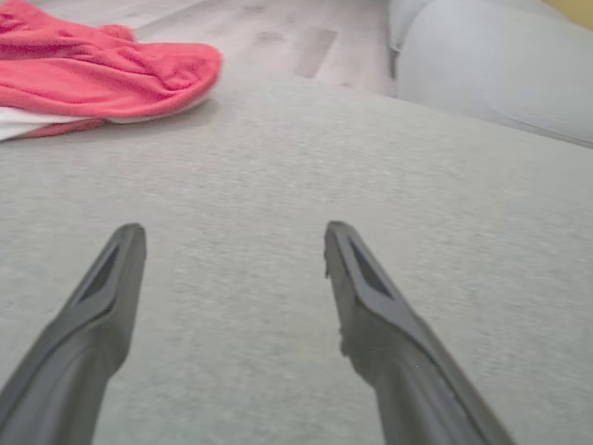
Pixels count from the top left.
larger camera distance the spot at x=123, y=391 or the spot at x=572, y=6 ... The spot at x=572, y=6.
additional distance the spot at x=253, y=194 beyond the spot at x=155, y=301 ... 0.068 meters.
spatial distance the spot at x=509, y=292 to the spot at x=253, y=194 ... 0.137 meters.
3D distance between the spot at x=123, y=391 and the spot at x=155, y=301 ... 0.040 meters.
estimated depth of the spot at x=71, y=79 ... 0.283 meters.
